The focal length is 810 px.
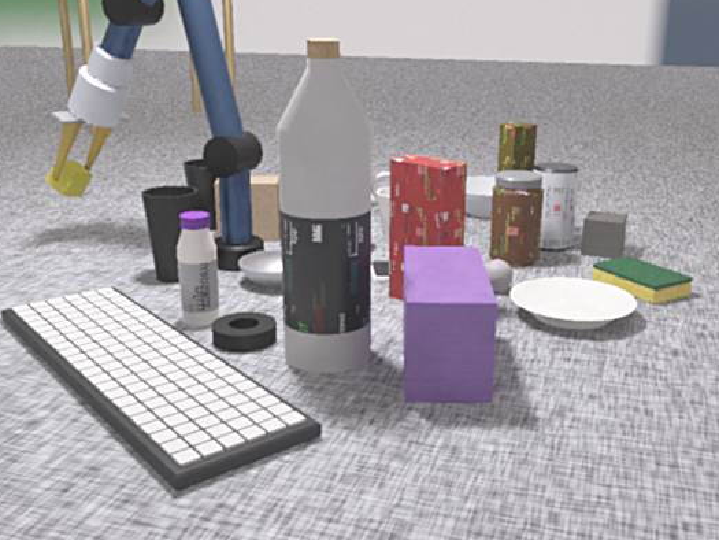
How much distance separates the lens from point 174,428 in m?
0.657

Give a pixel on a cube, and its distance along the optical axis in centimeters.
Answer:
[603,235], 114.4 centimeters

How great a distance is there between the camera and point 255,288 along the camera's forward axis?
1.030 metres

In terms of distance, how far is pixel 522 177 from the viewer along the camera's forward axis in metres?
1.082

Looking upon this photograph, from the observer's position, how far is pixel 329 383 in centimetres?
77.2

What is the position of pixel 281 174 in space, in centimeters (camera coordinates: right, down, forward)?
(-7.2, -8.9, 75.8)

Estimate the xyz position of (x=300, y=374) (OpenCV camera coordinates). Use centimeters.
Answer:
(-5.7, 10.2, 78.9)

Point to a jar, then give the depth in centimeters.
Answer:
[516,218], 108.4 centimeters

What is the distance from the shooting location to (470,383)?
0.724 meters

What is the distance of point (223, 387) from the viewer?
0.730 m

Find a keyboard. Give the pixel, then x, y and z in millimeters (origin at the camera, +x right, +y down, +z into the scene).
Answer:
(159, 387), at (-177, 104, 728)

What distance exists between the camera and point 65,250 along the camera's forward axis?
119.0 cm

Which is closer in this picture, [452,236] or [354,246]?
[354,246]

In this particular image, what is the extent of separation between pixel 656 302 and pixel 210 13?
25.98 inches

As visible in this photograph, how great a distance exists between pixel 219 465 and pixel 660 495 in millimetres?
330

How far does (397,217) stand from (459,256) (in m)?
0.151

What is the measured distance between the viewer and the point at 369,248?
78.5 cm

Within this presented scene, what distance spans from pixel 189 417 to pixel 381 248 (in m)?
0.569
